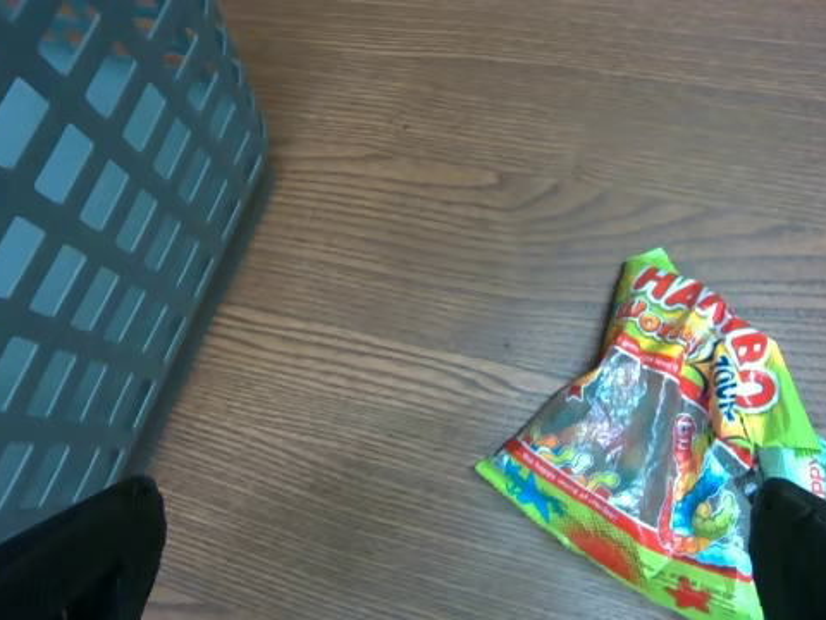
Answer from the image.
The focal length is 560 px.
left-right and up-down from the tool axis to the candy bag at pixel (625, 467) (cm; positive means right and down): 8.4, 11.2
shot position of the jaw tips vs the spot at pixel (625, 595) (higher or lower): higher
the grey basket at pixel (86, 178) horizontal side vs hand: left
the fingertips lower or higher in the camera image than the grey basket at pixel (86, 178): lower
